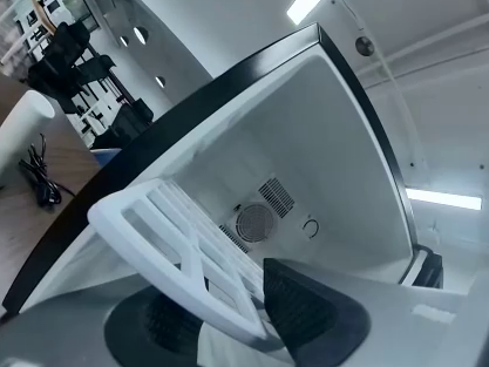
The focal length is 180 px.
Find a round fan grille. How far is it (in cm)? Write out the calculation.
Position in the image: (255, 221)
Edge pixels: (255, 204), (255, 242)
Size in the image = 242 − 204 = 38 px
Real size ≈ 8.0 cm
Distance = focal length × real size ÷ size in the image = 180 × 8.0 ÷ 38 = 37.9 cm
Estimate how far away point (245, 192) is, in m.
0.35
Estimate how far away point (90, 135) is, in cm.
200.6
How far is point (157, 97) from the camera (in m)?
3.53
